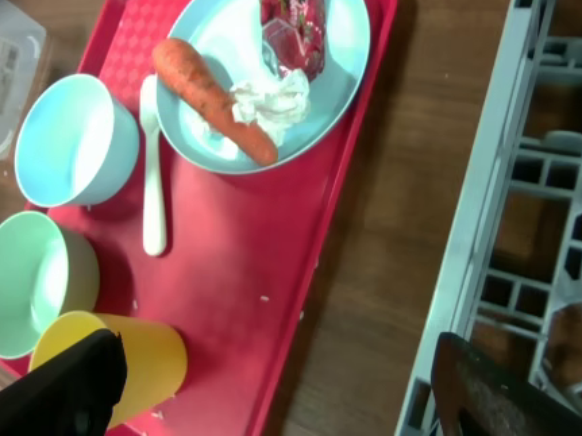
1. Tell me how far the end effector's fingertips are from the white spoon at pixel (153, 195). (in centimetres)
Approximately 28.7 centimetres.
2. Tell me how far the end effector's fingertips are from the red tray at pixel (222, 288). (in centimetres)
Approximately 23.8 centimetres.
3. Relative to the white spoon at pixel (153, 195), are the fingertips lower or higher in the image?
Lower.
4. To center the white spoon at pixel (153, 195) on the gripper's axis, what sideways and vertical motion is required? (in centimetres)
Left: 10.1 centimetres, down: 8.2 centimetres.
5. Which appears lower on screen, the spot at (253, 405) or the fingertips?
The spot at (253, 405).
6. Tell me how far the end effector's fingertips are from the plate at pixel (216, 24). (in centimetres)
Approximately 34.7 centimetres.
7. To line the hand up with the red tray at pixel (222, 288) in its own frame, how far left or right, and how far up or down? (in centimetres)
Left: 4.0 centimetres, down: 13.0 centimetres.
